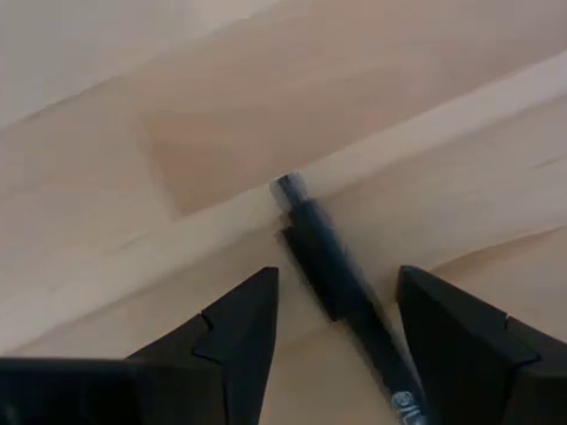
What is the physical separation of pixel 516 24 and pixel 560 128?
3.3cm

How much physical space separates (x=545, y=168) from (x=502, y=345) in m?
0.069

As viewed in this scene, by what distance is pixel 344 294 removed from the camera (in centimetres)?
9.9

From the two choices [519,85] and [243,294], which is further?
[519,85]

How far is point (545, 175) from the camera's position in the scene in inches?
4.17

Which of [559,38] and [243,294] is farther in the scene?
[559,38]

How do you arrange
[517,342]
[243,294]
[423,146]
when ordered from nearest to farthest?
[517,342] → [243,294] → [423,146]

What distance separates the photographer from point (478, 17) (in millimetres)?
109

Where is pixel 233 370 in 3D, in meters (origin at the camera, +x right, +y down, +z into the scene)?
(-0.009, 0.027, 0.065)

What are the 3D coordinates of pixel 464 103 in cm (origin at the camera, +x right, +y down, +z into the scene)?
(5.1, -3.1, 10.7)

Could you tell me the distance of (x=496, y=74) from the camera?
0.107m

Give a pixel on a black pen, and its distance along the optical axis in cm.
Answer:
(341, 283), 9.9 cm

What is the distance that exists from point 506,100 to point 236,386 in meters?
0.103

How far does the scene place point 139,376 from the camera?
0.120ft

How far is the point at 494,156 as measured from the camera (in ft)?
0.348

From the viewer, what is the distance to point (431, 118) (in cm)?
10.6

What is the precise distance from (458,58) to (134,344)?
11.9cm

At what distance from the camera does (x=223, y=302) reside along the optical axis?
81mm
